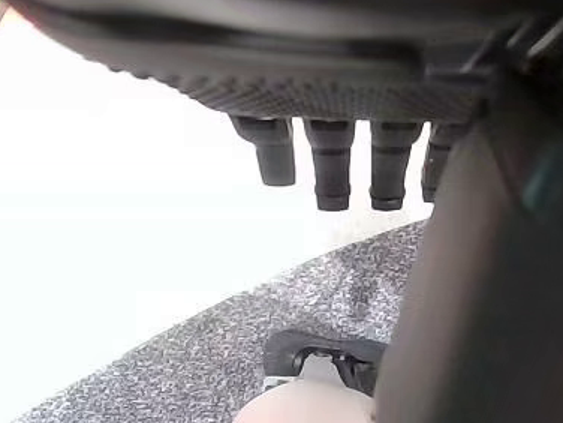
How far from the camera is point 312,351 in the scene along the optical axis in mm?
448

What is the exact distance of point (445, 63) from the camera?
5.9cm

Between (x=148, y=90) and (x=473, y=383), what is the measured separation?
1.808ft

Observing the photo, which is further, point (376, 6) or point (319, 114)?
point (319, 114)

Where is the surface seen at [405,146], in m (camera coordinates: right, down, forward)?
(0.041, -0.022, 0.149)

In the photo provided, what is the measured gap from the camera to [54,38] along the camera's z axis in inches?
2.75

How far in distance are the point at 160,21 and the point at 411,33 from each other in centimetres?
3.2

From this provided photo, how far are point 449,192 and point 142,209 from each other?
0.50m

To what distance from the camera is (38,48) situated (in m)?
0.59

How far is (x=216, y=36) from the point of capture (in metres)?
0.06

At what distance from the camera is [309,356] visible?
44.0 centimetres

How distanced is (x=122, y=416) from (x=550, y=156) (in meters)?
0.53

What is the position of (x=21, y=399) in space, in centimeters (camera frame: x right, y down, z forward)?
(-26.6, 19.6, 50.3)

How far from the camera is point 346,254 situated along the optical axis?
0.49 metres

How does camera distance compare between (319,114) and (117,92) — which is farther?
(117,92)

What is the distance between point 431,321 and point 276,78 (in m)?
0.04

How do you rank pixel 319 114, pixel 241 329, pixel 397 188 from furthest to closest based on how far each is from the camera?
pixel 241 329
pixel 397 188
pixel 319 114

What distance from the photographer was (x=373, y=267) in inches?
19.19

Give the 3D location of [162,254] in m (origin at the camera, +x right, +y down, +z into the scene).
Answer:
(-0.129, 0.048, 0.519)

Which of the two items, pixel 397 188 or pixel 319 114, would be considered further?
pixel 397 188

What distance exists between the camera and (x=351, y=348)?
0.45 meters

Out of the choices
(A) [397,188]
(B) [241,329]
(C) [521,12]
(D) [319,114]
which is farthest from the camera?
(B) [241,329]

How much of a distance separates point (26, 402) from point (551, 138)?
0.58m
